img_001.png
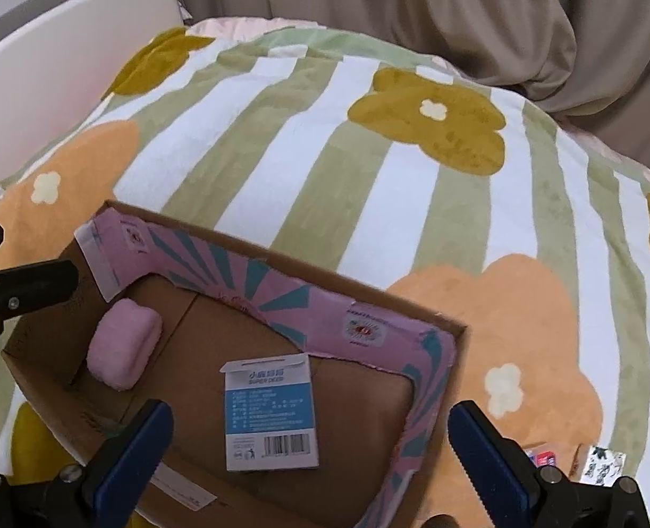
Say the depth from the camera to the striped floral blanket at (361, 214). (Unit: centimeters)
33 centimetres
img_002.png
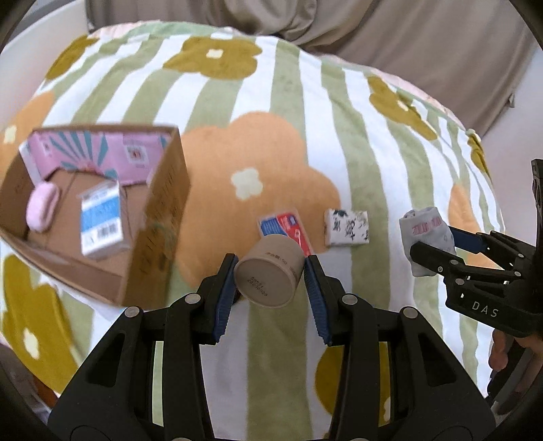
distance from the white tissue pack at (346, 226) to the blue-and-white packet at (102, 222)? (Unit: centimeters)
33 centimetres
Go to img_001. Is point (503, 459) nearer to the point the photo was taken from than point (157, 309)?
Yes
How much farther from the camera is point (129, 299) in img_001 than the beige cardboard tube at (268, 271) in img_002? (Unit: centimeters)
15 centimetres
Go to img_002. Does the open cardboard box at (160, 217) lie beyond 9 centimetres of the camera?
Yes
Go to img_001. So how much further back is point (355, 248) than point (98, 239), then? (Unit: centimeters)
8 centimetres
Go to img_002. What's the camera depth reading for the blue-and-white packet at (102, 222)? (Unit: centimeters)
20 centimetres
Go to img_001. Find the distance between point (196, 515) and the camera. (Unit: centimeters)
12 centimetres
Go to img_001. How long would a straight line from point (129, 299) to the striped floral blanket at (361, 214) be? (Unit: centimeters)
24 centimetres
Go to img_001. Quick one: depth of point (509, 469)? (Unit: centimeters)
6 centimetres
